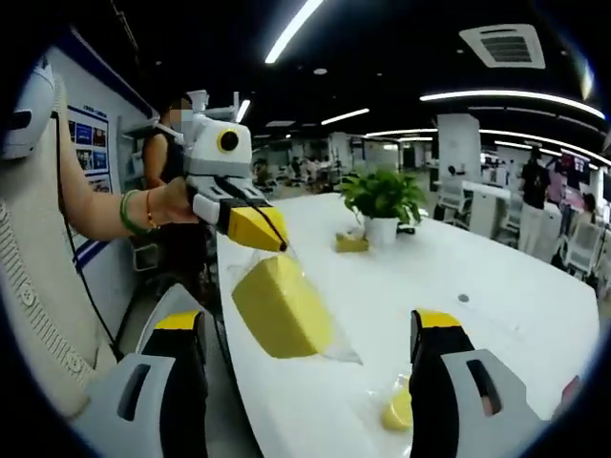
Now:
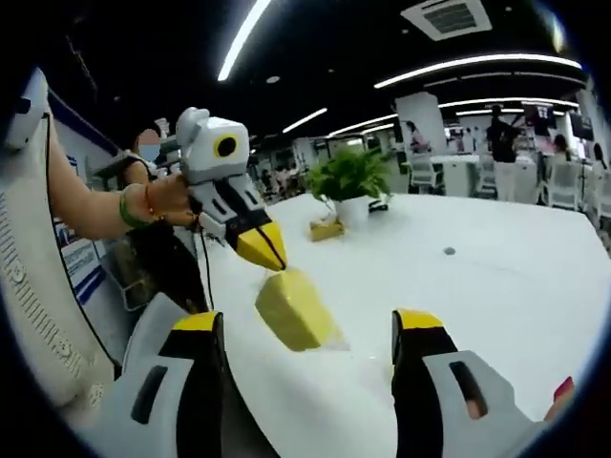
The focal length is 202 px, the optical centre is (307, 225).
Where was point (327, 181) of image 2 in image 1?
[363, 196]
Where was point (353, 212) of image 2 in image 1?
[381, 229]
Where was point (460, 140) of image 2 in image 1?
[494, 170]
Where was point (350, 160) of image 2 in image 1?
[389, 181]
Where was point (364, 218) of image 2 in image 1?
[390, 239]
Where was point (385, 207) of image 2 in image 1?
[412, 231]
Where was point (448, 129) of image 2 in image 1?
[484, 155]
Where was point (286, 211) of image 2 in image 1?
[313, 213]
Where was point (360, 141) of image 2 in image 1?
[396, 147]
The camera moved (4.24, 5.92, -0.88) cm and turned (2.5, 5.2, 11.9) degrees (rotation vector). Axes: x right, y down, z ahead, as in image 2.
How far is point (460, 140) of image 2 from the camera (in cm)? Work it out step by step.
Match in image 1: (494, 170)
Lens distortion: too large to triangulate
Depth ≈ 383.4 cm
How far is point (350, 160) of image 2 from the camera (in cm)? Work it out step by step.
Match in image 1: (389, 181)
Lens distortion: too large to triangulate
Depth ≈ 74.1 cm
